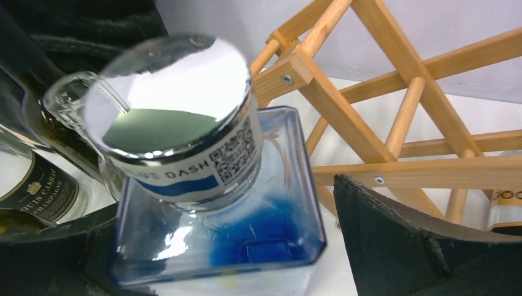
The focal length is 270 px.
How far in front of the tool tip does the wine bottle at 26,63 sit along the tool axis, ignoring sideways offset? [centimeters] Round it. 8 cm
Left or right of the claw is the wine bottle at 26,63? left
